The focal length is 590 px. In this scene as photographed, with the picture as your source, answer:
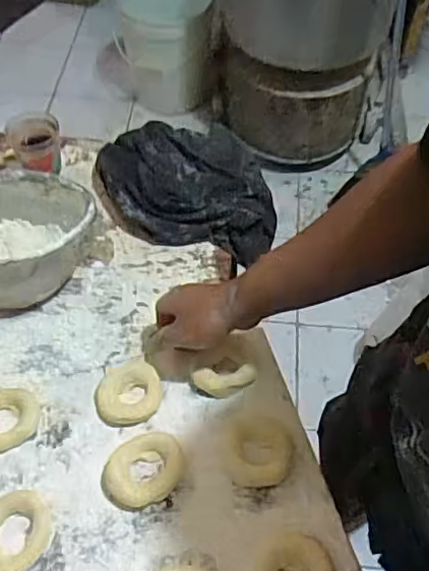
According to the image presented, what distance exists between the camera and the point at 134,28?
207.1 cm

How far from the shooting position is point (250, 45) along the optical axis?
5.398 ft

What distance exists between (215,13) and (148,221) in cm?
142.2

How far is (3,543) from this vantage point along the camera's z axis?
0.55 m

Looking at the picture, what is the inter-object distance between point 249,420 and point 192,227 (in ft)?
0.94

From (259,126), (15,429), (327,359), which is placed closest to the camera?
(15,429)

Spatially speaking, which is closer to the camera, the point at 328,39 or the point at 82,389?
the point at 82,389

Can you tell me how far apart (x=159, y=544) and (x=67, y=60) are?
2.27 meters

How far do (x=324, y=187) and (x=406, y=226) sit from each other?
1.62 m

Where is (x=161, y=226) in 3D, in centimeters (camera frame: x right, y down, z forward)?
(-7.1, -7.9, 78.9)

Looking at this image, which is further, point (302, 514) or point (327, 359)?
point (327, 359)

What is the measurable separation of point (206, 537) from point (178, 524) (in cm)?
2.9

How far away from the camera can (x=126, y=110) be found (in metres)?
2.35

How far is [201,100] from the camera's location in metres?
2.27

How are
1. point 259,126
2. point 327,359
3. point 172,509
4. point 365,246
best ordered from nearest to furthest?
point 365,246 → point 172,509 → point 327,359 → point 259,126

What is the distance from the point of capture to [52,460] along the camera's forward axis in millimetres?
604

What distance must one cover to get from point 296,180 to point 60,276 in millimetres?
1446

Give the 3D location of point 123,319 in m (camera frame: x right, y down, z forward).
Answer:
(-0.112, 0.042, 0.730)

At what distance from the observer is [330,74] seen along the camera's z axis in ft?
5.92

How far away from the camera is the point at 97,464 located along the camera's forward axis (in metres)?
0.59

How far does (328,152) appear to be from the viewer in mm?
2076

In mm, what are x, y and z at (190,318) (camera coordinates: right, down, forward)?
(-24, 33, 600)
